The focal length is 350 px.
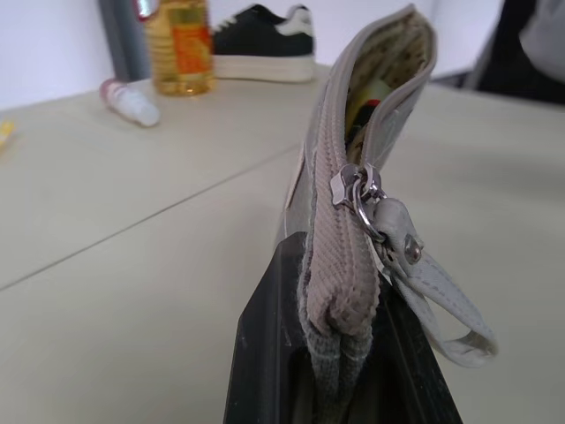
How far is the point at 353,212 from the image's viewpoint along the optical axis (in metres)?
0.07

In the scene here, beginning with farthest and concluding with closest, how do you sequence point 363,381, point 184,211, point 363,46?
point 184,211
point 363,46
point 363,381

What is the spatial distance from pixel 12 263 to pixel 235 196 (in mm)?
158

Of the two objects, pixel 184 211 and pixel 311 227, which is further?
pixel 184 211

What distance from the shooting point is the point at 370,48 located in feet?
0.40

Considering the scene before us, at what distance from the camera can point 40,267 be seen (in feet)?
0.72

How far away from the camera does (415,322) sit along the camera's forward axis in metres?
0.06

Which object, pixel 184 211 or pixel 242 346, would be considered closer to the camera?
pixel 242 346

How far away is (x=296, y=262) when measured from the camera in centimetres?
7.2

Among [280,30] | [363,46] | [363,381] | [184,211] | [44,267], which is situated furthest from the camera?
[280,30]

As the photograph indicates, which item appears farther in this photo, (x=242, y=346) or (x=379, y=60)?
(x=379, y=60)

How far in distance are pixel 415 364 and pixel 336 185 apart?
0.04 meters

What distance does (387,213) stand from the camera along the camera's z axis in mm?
65

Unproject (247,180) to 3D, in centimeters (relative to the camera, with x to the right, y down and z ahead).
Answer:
(-3.1, -3.0, 31.3)

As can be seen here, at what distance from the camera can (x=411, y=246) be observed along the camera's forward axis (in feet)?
0.22

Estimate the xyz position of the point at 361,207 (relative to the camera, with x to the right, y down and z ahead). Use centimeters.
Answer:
(1.5, -0.1, 6.7)

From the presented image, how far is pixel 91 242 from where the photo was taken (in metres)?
0.24

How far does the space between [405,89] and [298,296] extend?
84 mm

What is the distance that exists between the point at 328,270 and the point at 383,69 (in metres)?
0.10

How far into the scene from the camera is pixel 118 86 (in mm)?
449

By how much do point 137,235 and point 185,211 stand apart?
41 millimetres

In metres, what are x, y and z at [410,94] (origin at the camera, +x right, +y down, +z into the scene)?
(0.044, -0.041, 0.119)

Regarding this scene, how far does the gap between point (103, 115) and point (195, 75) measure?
0.14 metres
